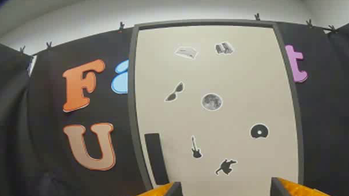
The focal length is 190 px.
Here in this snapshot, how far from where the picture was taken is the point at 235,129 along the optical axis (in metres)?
0.414

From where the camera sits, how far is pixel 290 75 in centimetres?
43.3

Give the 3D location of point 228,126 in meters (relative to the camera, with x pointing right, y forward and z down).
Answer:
(0.122, 0.417, 0.073)

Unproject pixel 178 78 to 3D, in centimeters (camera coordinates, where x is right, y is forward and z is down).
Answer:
(0.8, 44.7, -5.4)

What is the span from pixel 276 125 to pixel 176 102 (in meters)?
0.252

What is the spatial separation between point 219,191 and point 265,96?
29.5 centimetres

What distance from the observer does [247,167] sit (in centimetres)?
39.7

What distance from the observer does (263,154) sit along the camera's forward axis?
39.9cm

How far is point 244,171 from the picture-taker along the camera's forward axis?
39.6 centimetres

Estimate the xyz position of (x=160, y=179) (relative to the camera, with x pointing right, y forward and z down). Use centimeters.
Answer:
(-4.0, 38.2, 20.0)

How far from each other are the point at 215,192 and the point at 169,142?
0.182 m

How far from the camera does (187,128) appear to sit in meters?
0.421

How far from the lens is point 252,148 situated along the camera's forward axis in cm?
40.4

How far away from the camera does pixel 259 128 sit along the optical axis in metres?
0.411

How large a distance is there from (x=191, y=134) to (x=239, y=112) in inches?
4.99

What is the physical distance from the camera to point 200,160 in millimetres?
407

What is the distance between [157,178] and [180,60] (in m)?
0.318

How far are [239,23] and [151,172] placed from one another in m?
0.505
